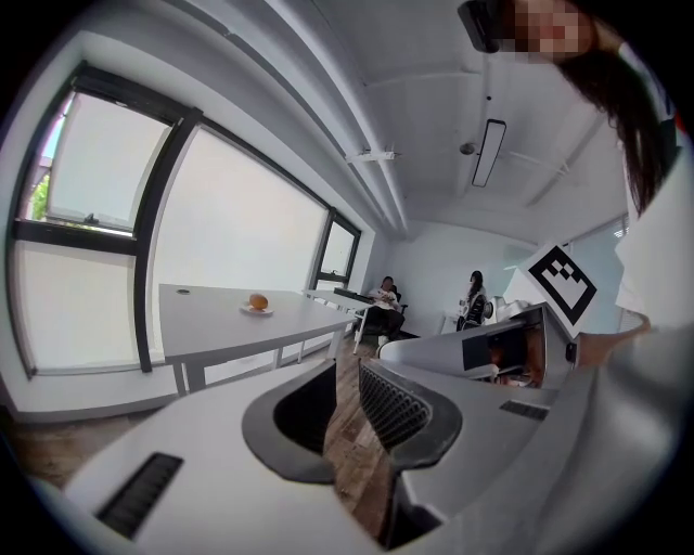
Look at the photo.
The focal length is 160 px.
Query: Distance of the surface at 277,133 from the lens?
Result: 848 mm.
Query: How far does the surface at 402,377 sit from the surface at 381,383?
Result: 12 mm.
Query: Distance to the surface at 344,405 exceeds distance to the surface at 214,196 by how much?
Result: 301 mm.
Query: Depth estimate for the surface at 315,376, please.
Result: 78 mm.
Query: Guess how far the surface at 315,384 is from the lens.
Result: 77 mm.
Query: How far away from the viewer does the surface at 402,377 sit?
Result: 78 mm.
